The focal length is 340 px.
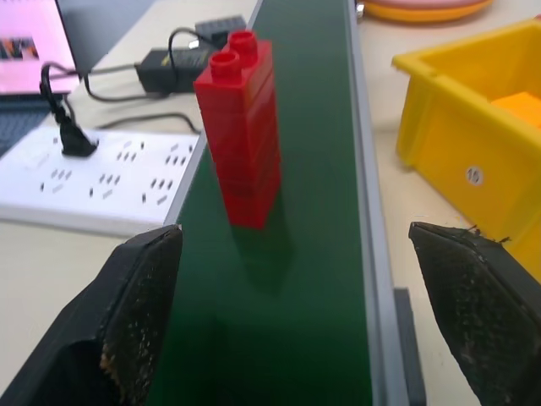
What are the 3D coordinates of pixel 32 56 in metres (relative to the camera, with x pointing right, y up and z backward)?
(-0.545, 0.339, -0.754)

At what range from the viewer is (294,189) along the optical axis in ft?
0.534

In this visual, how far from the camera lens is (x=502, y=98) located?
0.939 feet

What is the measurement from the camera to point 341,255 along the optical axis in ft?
0.442

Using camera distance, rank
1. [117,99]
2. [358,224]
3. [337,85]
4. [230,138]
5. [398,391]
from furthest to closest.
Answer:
[117,99] > [337,85] > [358,224] > [230,138] > [398,391]

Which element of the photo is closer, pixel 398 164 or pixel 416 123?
pixel 416 123

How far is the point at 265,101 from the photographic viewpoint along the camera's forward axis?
12.7cm

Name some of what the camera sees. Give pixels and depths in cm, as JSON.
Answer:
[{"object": "block", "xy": [241, 140], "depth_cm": 12.1}]

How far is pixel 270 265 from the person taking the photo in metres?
0.135

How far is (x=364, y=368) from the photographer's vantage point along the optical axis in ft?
0.347

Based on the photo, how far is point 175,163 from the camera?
271 mm

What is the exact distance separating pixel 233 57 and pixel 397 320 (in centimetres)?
10.7

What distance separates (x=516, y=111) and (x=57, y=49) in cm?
87.3

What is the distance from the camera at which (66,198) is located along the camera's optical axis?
261mm

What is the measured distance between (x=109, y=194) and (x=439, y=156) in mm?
248

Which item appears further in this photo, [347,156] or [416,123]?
[416,123]

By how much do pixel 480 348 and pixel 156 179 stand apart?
239mm

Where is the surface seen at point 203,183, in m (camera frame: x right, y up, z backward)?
(-0.035, 0.011, -0.172)
